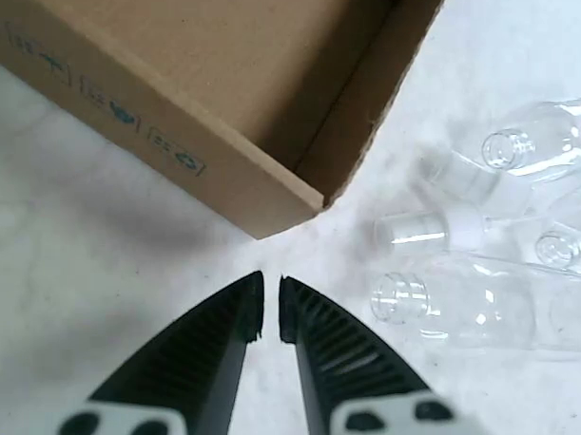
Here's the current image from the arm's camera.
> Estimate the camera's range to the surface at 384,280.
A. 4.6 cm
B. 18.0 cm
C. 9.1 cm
B
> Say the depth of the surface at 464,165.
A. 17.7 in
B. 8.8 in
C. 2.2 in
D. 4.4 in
B
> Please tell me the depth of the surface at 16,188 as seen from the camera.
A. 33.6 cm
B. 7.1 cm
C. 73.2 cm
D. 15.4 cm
D
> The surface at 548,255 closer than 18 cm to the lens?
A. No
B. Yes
A
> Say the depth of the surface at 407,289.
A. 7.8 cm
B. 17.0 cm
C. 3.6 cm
B
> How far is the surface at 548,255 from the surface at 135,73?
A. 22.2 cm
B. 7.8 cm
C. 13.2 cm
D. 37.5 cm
A
